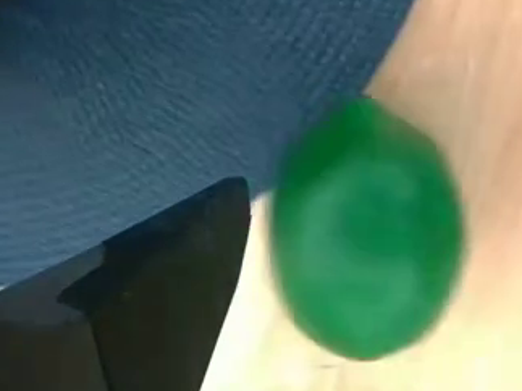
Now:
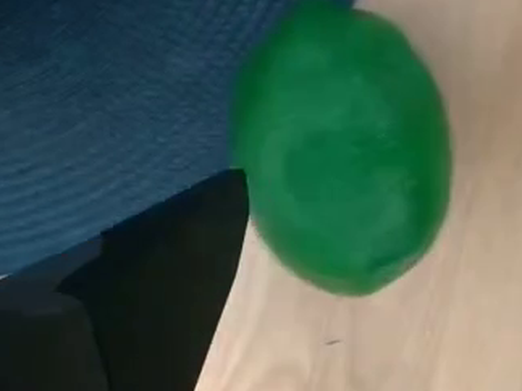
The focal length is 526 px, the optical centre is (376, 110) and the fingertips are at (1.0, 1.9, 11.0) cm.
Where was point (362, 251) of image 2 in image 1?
[369, 324]
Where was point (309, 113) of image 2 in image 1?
[337, 194]
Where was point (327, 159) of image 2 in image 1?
[349, 236]
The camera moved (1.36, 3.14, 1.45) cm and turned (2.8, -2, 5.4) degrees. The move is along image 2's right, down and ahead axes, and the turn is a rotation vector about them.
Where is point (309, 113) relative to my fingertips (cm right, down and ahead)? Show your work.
Same point in image 1: (337, 194)
Lens distortion: small
Without the rotation = (337, 194) rotated by (-2.8, 2, -5.4) degrees = (364, 223)
Shift in y = 223 - 113 = 110 px
Pixels from centre = 223 - 110 = 113 px
Depth = (focal length × move down - pixels from centre × move ahead) / shift = (526 × 3.14 - 113 × 1.45) / 110 = (1651.64 - 163.85) / 110 = 1487.79 / 110 = 13.5 cm
Right of the camera = (x - centre x) × depth / focal length = (309 - 376) × 13.5 / 526 = -1.7 cm
Down from the camera = (y - centre y) × depth / focal length = (113 - 110) × 13.5 / 526 = 0.1 cm
From the fingertips = (right, down, depth) - fingertips = (-1.7, 0.1, 13.5) - (1.0, 1.9, 11.0) = (-2.7, -1.8, 2.5) cm
If I closed now, would that point be between the fingertips? no
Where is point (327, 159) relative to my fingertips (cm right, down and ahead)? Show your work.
Same point in image 1: (349, 236)
Lens distortion: small
Without the rotation = (349, 236) rotated by (-2.8, 2, -5.4) degrees = (380, 265)
Shift in y = 265 - 159 = 106 px
Pixels from centre = 265 - 110 = 155 px
Depth = (focal length × move down - pixels from centre × move ahead) / shift = (526 × 3.14 - 155 × 1.45) / 106 = (1651.64 - 224.75) / 106 = 1426.89 / 106 = 13.5 cm
Right of the camera = (x - centre x) × depth / focal length = (327 - 376) × 13.5 / 526 = -1.3 cm
Down from the camera = (y - centre y) × depth / focal length = (159 - 110) × 13.5 / 526 = 1.3 cm
From the fingertips = (right, down, depth) - fingertips = (-1.3, 1.3, 13.5) - (1.0, 1.9, 11.0) = (-2.3, -0.6, 2.5) cm
If I closed now, would that point be between the fingertips? no
